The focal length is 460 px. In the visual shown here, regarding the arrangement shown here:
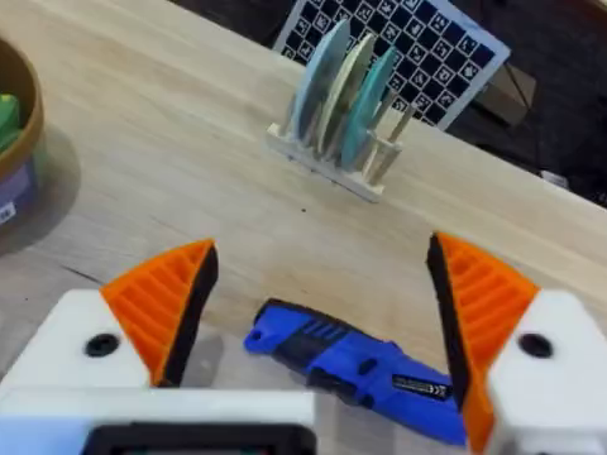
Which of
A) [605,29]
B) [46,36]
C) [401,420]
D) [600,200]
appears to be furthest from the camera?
[600,200]

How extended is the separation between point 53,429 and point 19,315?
0.263 metres

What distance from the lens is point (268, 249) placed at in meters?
0.401

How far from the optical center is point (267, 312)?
339 mm

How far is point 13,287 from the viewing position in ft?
1.075

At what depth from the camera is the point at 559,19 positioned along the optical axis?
8.141 ft

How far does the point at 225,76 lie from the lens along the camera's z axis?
0.480 meters

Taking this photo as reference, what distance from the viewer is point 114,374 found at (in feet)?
0.366

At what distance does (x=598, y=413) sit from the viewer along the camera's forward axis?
0.100 meters

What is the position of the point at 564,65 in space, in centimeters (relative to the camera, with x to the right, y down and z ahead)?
(129.0, -80.5, 226.5)

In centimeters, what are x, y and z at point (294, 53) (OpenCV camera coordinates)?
(-3.1, -56.6, 149.5)

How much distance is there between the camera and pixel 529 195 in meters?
0.530

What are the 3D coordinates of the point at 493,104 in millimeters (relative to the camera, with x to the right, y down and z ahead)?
(749, -486, 1809)

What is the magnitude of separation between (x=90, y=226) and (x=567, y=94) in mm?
2350

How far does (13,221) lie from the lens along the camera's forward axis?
34.8 cm

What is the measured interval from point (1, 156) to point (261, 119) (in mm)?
249

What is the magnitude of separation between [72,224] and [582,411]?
14.04 inches

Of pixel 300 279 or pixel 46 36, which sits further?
pixel 46 36

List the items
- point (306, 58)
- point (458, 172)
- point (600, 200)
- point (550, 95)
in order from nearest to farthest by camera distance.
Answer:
point (458, 172) < point (306, 58) < point (600, 200) < point (550, 95)

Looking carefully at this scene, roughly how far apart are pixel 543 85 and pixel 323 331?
2217mm

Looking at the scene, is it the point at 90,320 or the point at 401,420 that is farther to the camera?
the point at 401,420

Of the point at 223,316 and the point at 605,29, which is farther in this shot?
the point at 605,29

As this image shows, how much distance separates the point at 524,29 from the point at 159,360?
2.693 meters
